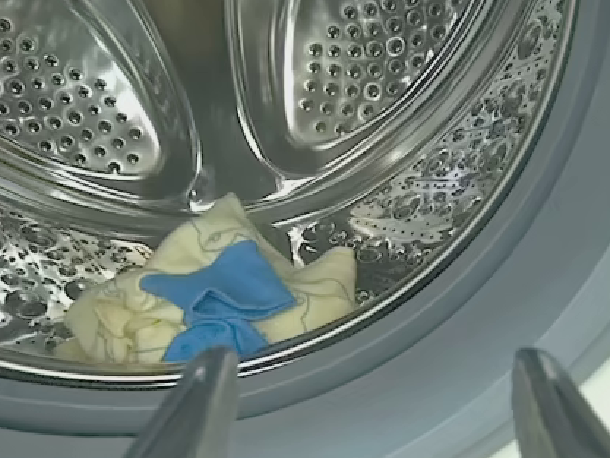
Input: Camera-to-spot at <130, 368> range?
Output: 304 mm
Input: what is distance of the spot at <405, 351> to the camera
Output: 269 mm
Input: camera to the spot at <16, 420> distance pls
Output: 270 mm
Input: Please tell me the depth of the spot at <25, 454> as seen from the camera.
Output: 261 mm
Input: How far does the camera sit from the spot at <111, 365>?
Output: 304 mm
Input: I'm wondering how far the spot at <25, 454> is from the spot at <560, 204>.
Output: 207 mm
